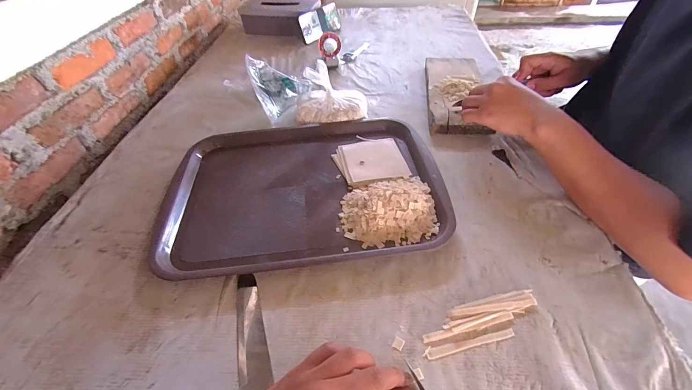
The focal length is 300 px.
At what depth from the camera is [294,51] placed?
0.895 m

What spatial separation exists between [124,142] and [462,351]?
0.685m

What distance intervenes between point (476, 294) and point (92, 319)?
1.519 feet

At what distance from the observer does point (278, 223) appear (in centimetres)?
43.9

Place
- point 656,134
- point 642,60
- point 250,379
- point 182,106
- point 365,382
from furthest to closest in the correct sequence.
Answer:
point 182,106
point 642,60
point 656,134
point 250,379
point 365,382

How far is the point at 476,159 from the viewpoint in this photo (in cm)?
52.6

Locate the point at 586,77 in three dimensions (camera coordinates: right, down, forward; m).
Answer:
(0.441, -0.216, 0.555)

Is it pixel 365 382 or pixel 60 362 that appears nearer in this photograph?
pixel 365 382

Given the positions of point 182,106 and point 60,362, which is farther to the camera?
point 182,106

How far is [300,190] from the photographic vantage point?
0.488 m

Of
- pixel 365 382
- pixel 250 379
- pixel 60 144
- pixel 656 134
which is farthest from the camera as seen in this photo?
pixel 60 144

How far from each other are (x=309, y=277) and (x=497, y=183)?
0.333 m

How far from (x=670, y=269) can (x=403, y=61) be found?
26.58 inches

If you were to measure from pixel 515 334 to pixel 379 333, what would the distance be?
145 millimetres

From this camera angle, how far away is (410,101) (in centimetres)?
67.9

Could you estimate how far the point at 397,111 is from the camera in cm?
65.3

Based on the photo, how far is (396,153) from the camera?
51.9cm

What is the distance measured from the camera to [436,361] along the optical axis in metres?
0.314

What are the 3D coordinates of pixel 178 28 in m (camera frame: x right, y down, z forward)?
(-0.497, -0.494, 0.897)

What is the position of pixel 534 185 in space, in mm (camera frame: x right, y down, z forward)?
(298, -14, 478)

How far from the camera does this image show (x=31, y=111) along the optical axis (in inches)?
20.02

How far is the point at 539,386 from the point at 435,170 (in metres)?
0.297
